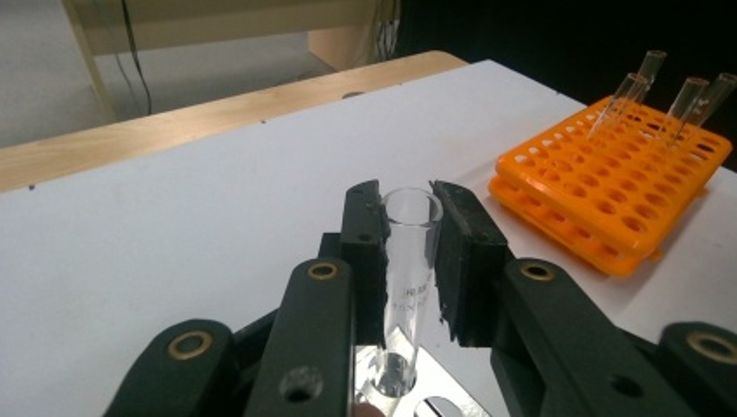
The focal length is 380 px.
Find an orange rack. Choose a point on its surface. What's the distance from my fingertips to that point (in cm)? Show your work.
Where the fingertips would meet: at (400, 233), depth ≈ 11.4 cm
Orange rack: at (605, 191), depth ≈ 29.1 cm
Ahead = object depth - fingertip depth = 29.1 - 11.4 = 17.7 cm
Right of the fingertips ≈ 17.5 cm
Down from the fingertips ≈ -2.0 cm
Straight-line distance = √(ahead² + right² + down²) = √(17.7² + 17.5² + (-2.0)²) = 25.0 cm
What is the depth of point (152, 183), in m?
0.312
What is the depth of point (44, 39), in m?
2.101
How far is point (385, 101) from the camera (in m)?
0.460
